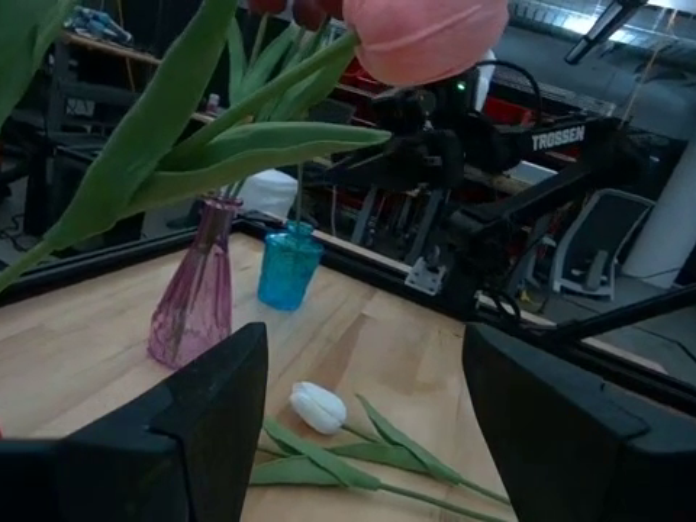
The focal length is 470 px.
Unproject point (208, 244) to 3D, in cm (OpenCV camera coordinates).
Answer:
(-11.1, -1.3, 36.8)

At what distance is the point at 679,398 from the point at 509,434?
2.285ft

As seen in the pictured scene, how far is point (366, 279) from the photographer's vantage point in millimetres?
721

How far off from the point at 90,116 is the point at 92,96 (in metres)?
0.144

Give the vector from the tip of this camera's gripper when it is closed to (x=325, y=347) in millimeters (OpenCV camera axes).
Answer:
(-29, 70, 382)

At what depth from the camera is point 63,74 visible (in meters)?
3.032

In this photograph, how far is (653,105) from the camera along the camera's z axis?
441.6cm

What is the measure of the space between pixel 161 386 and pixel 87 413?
0.283 m

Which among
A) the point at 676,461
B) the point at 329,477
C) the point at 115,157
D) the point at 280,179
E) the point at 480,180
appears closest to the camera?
the point at 676,461

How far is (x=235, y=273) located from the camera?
60.1cm

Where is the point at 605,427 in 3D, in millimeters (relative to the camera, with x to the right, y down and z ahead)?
(34, 22, 62)

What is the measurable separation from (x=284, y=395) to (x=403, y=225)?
332.3cm

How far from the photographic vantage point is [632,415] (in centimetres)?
6.5

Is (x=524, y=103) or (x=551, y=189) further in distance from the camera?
(x=524, y=103)

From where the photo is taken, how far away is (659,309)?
0.628 metres

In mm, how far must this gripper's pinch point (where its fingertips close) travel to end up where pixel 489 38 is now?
93

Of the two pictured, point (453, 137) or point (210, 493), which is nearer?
point (210, 493)

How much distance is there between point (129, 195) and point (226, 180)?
0.030m

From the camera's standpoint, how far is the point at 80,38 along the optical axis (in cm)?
297.9

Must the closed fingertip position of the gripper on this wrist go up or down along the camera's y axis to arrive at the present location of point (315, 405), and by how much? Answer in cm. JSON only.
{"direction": "down", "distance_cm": 9.2}

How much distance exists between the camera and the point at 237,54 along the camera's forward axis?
0.357 m

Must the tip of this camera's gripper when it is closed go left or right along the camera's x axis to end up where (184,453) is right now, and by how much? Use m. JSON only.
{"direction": "left", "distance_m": 0.026}

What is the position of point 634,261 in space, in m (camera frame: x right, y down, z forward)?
(2.847, 0.008, 4.764)

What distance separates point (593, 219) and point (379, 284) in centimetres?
248.0

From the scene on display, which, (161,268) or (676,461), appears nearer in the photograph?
(676,461)

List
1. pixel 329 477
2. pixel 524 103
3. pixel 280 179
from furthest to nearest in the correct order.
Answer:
pixel 524 103
pixel 280 179
pixel 329 477

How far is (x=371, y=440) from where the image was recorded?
37.1 cm
